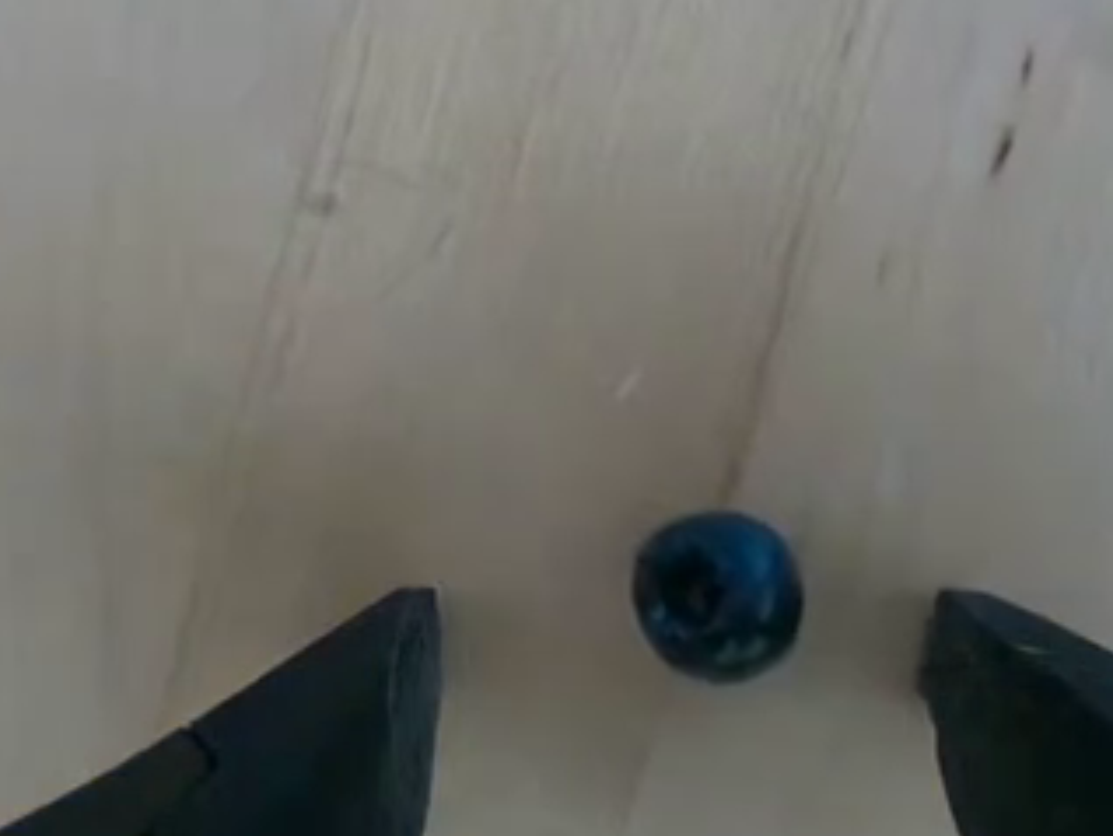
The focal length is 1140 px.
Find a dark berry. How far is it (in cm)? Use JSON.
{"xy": [719, 599], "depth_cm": 10.3}
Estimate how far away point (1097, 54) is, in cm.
10.2
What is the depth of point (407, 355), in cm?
10.6
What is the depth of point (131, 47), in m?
0.102
